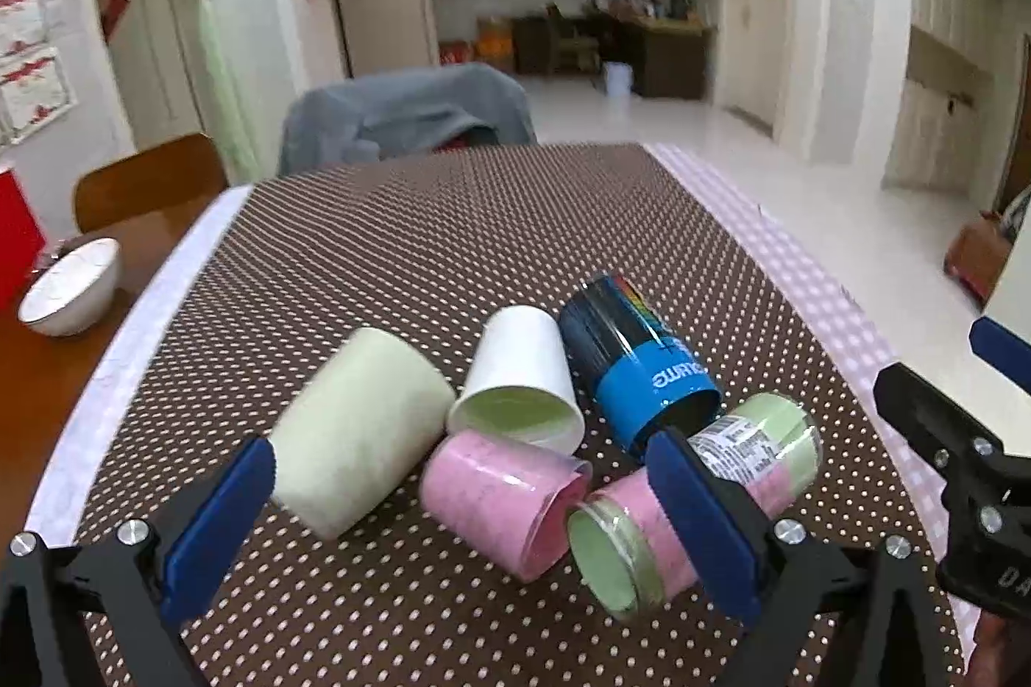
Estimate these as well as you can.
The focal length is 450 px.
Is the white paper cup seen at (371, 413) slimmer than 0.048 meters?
No.

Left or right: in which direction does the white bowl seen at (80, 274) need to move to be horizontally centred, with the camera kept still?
Right.

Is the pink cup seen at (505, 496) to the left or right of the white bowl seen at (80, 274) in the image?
Right.

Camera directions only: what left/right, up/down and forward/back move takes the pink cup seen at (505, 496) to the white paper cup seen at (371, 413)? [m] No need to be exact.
0.07 meters to the left; 0.03 meters up; 0.03 meters forward.

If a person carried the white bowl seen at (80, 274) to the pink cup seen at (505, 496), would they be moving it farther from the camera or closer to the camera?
Closer.

